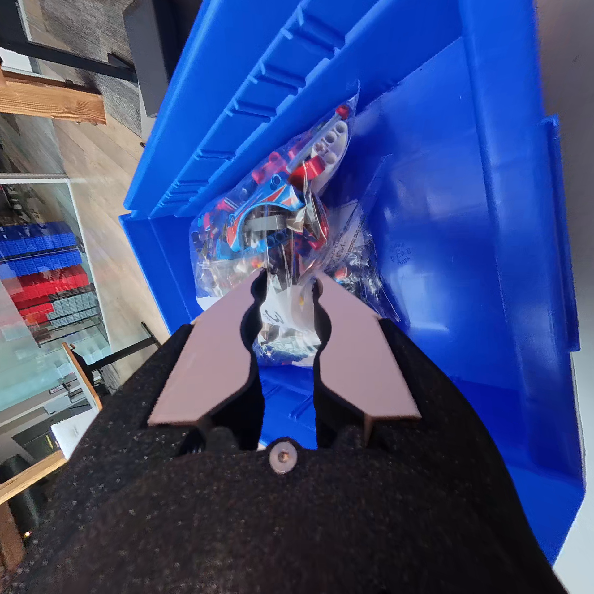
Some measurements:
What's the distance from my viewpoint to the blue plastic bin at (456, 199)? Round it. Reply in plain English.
The camera sees the blue plastic bin at (456, 199) at a depth of 14 centimetres.
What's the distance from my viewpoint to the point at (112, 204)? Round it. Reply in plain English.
The camera sees the point at (112, 204) at a depth of 236 centimetres.
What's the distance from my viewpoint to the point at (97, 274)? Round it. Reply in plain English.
The camera sees the point at (97, 274) at a depth of 371 centimetres.
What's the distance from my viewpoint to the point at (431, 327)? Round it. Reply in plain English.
The camera sees the point at (431, 327) at a depth of 17 centimetres.
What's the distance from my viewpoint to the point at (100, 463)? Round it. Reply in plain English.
The camera sees the point at (100, 463) at a depth of 5 centimetres.
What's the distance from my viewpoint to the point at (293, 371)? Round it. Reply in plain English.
The camera sees the point at (293, 371) at a depth of 25 centimetres.
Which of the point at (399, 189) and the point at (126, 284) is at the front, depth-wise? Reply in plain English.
Checking the point at (399, 189) against the point at (126, 284), the one with less depth is the point at (399, 189).
